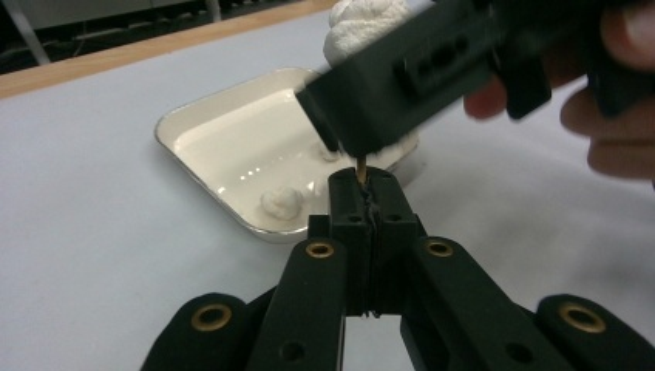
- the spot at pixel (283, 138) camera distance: 0.263 meters.
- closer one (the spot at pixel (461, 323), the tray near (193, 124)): The spot at pixel (461, 323).
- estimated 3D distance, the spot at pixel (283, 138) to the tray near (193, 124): 0.071 meters.
